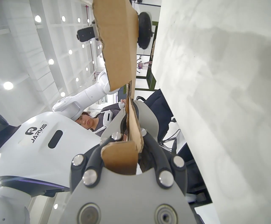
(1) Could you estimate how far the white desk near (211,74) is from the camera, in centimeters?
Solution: Roughly 18.0 centimeters from the viewpoint.
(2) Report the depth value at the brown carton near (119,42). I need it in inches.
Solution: I'd say 3.0 inches.
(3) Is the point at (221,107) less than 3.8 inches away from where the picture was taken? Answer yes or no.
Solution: no
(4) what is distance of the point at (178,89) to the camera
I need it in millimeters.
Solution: 311 millimeters.
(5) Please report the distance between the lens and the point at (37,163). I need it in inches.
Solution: It's roughly 10.8 inches from the lens.
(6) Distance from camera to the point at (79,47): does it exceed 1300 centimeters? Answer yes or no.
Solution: no
